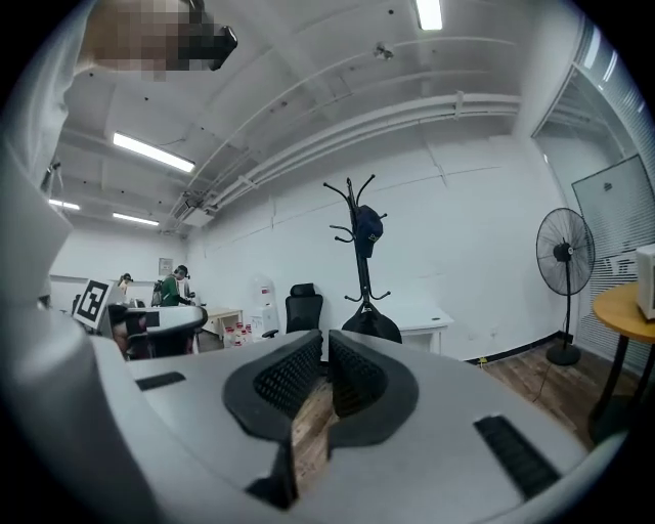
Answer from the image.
Tell me the distance from the viewpoint to pixel (242, 238).
2.70 m
Please tell me whether pixel (258, 206) or pixel (369, 291) is farther from the camera.
pixel (258, 206)
Estimate how far from the lens pixel (203, 256) is.
3.47 m
Who is nearer to the camera, pixel (241, 166) or pixel (346, 127)?
pixel (346, 127)
Please report the distance between the lens and pixel (389, 336).
0.60 m
From pixel (203, 256), how far is pixel (389, 336)?
4.62 m
Please compute the straight-line distance between pixel (369, 291) and pixel (346, 127).
1.64 m
What's the 3D distance pixel (258, 206) to pixel (241, 166)?
0.93 m
